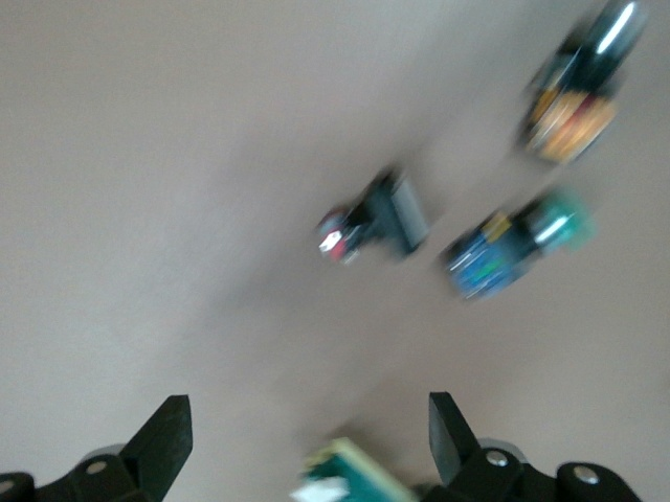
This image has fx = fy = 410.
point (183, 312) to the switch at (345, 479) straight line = 19.4 centimeters
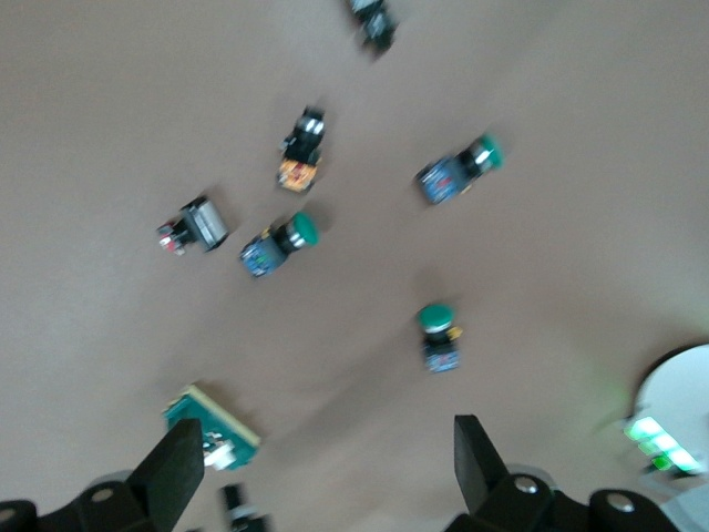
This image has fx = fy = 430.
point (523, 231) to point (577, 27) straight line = 20.2 centimeters
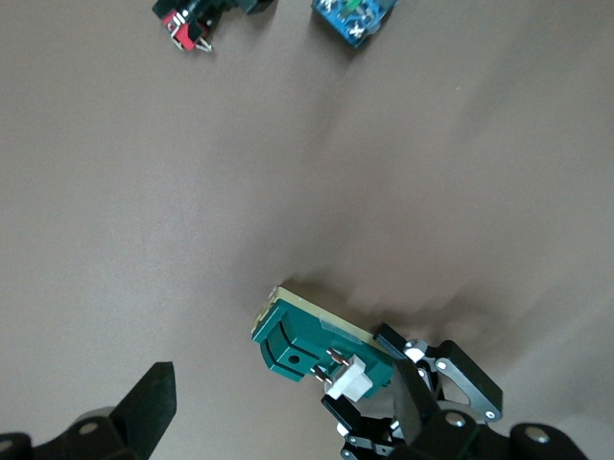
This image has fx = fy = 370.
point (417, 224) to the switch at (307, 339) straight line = 11.8 centimeters
